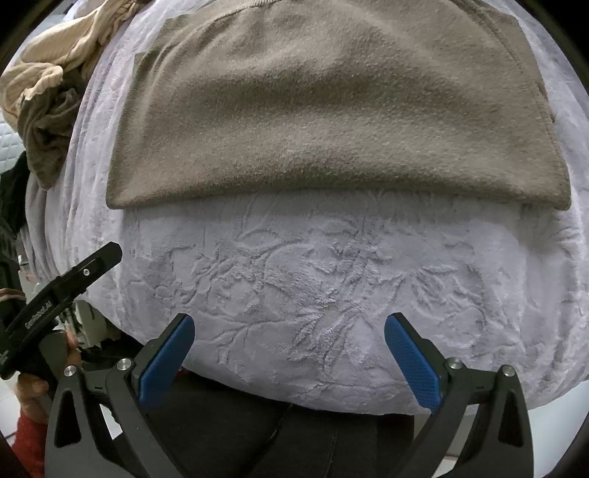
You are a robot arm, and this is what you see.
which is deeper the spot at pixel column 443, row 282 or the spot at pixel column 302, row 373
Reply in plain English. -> The spot at pixel column 302, row 373 is further.
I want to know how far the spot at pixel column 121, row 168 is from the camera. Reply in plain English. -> It's about 0.189 m away.
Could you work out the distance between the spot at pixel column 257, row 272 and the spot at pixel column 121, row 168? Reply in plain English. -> About 0.202 m apart.
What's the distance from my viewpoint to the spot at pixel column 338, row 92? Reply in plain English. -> Roughly 0.116 m from the viewpoint.
